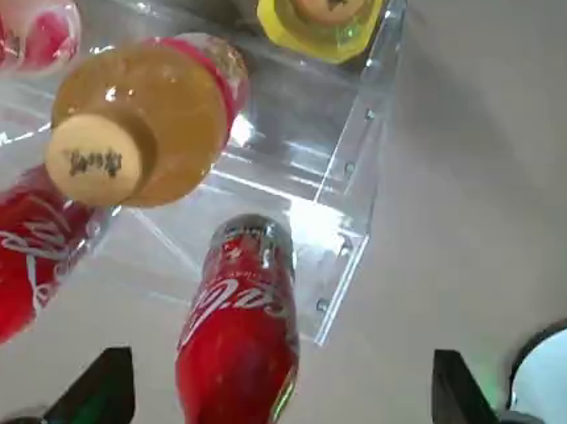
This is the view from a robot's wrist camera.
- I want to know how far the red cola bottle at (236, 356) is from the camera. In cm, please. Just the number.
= 19.4
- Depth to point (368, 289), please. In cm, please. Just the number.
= 50.1
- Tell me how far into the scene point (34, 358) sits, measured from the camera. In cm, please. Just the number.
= 52.6
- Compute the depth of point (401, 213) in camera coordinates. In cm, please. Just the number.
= 47.4
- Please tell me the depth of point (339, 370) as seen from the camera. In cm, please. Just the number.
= 53.4
